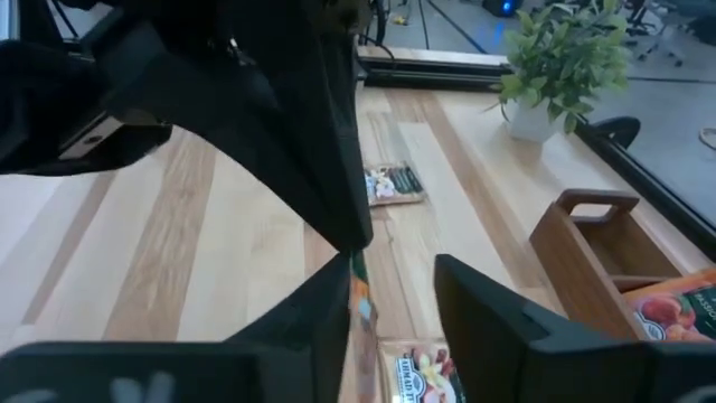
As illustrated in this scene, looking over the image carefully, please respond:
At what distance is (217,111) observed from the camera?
100mm

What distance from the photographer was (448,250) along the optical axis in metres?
0.328

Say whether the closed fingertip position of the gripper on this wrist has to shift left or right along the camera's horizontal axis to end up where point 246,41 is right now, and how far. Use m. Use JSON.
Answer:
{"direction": "left", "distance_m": 0.038}

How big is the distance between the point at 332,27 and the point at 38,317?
0.898 feet

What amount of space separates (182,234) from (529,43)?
43.2 centimetres

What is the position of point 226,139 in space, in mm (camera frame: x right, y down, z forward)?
(-38, -18, 105)

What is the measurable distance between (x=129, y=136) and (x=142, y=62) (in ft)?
0.228

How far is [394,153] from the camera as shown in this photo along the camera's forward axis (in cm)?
43.4

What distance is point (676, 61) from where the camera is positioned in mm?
3596

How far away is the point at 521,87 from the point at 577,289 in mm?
243

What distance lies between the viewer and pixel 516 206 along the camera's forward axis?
388 millimetres

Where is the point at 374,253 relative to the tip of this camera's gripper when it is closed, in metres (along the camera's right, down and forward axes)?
(0.003, 0.025, 0.206)

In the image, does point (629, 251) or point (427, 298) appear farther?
point (629, 251)

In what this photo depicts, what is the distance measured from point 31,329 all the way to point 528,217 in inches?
16.46

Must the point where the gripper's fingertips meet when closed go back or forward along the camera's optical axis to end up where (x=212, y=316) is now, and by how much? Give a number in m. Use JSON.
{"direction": "forward", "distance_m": 0.145}

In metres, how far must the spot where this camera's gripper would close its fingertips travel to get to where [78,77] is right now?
0.118

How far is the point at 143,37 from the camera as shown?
9.4 centimetres

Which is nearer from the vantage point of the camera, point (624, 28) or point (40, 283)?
point (40, 283)

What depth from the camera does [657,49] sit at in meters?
3.760

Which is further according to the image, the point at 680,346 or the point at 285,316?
the point at 285,316

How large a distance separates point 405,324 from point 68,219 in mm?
289

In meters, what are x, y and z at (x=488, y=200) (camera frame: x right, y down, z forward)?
(0.138, -0.003, 0.389)

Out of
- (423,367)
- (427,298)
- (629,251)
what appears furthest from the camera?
(629,251)

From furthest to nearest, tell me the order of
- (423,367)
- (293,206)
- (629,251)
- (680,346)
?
(629,251)
(423,367)
(293,206)
(680,346)

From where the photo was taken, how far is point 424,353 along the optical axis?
0.818 feet

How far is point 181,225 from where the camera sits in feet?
1.021

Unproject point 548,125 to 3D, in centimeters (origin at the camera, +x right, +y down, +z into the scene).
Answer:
(23.8, -9.7, 45.4)
